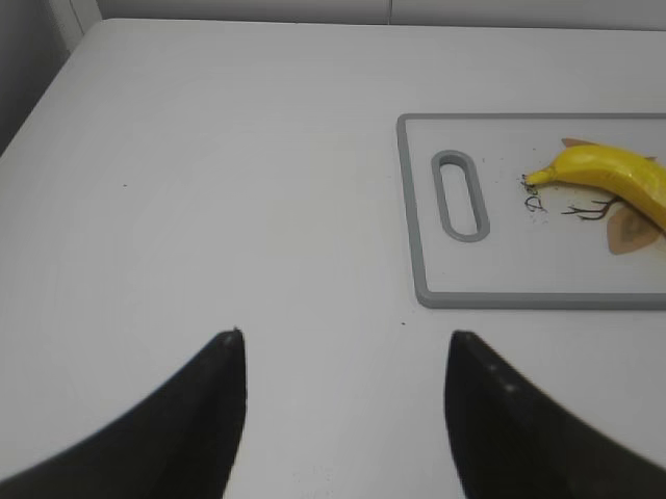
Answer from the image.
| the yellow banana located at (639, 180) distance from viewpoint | 427 mm |
